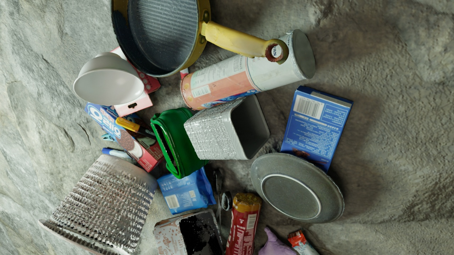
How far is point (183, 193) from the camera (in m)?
0.693
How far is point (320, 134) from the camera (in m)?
0.517
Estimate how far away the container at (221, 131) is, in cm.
57.2
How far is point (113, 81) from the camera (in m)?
0.557
